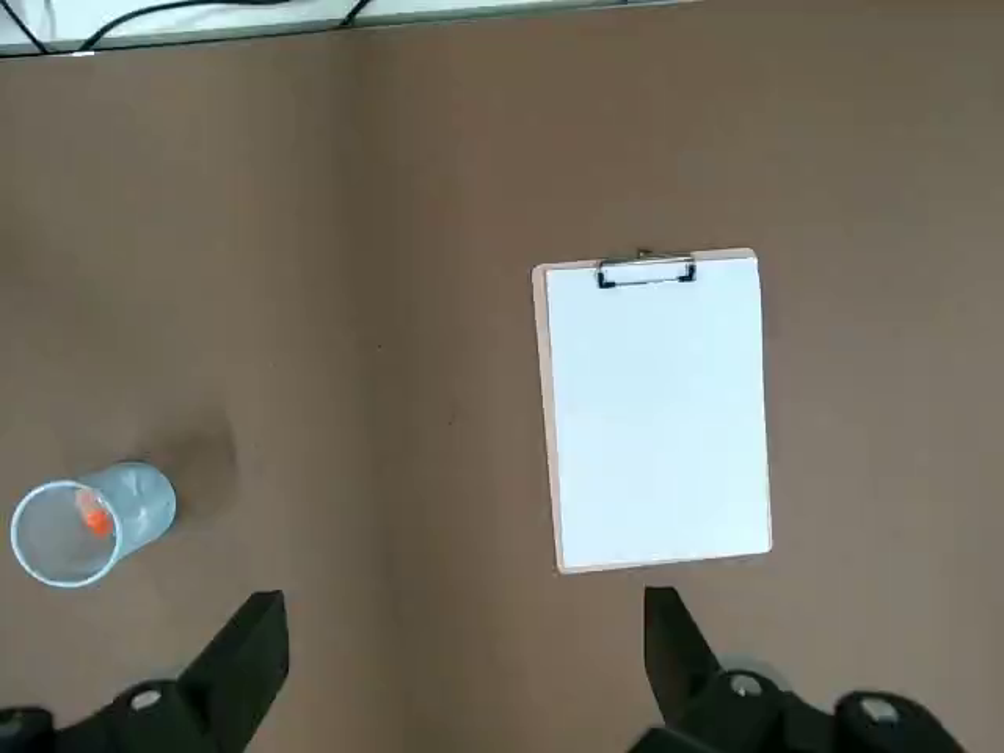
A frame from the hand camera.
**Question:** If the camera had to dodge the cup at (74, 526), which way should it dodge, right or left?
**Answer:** right

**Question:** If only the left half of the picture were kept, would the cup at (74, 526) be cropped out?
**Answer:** no

